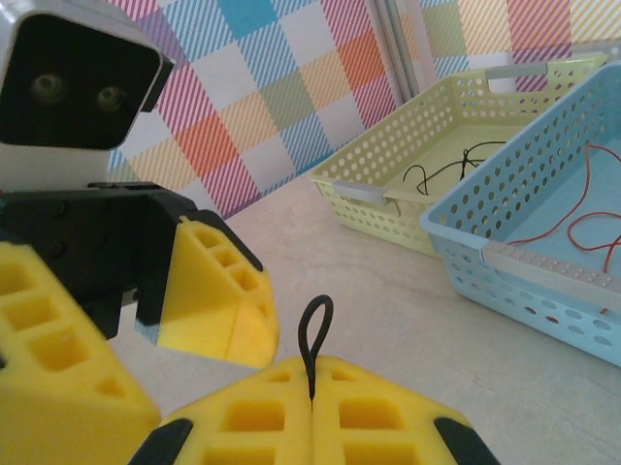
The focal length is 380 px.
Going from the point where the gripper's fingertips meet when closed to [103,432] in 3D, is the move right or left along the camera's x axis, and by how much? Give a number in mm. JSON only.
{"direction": "left", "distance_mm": 46}

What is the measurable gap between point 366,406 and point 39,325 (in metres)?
0.08

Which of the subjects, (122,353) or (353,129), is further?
(353,129)

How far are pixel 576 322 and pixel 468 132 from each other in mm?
397

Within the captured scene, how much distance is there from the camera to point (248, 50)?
2.171 feet

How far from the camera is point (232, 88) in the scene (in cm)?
67.1

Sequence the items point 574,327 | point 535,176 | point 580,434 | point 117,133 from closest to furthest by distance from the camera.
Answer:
point 117,133, point 580,434, point 574,327, point 535,176

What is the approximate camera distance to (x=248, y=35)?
653 millimetres

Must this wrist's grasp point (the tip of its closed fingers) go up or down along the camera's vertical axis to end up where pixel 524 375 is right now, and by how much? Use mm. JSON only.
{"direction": "down", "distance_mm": 59}

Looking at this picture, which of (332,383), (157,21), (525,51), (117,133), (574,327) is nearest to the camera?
(332,383)

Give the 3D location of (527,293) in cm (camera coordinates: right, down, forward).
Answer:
(14.5, 3.9, 24.8)

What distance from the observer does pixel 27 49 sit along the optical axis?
0.320 ft

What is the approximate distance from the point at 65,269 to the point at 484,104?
1.839 ft

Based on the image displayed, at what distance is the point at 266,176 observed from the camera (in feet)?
2.47

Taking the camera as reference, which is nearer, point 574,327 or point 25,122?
point 25,122

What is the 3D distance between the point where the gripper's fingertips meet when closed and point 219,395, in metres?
0.03

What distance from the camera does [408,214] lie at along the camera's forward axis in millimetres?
357

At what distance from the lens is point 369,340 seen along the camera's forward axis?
1.082 feet

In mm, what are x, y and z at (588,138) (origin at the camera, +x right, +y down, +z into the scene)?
(290, -99, 388)

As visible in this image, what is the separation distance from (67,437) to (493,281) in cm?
26.5

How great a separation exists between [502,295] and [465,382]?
6.7cm

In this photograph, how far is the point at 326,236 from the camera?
1.628 ft

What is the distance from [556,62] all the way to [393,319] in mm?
363

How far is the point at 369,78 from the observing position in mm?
770

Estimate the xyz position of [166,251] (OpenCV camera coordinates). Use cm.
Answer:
(-5.7, 0.7, 15.6)

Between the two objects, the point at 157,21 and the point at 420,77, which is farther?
the point at 420,77

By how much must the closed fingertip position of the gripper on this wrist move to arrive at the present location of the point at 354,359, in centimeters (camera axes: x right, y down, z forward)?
(3.9, 7.1, 22.7)
